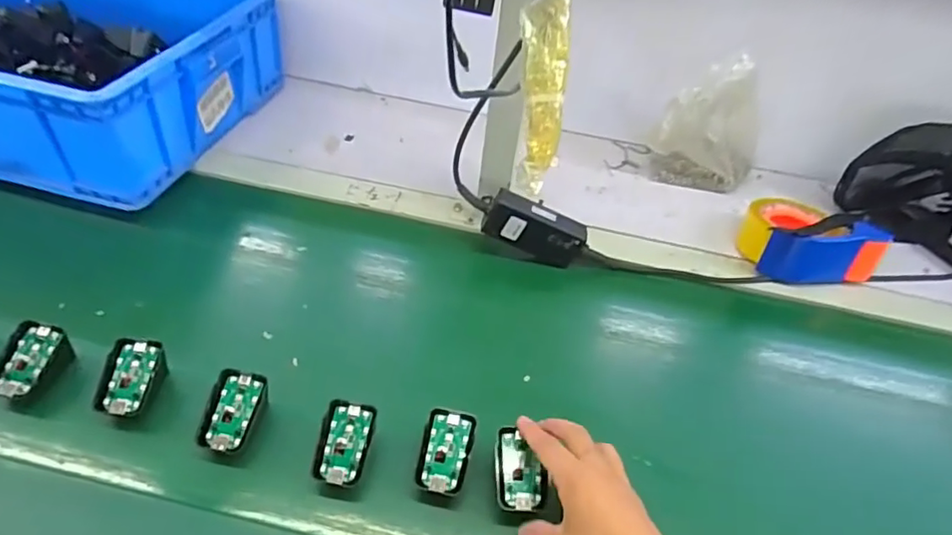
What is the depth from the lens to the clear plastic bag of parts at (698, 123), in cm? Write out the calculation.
Edge pixels: (723, 61), (723, 193)
Real span across the view ≈ 17.6 cm
Apparent span = 193 - 61 = 132 px
Focal length ≈ 580 px
Depth = focal length × real span / apparent span = 580 × 17.6 / 132 = 77.3 cm
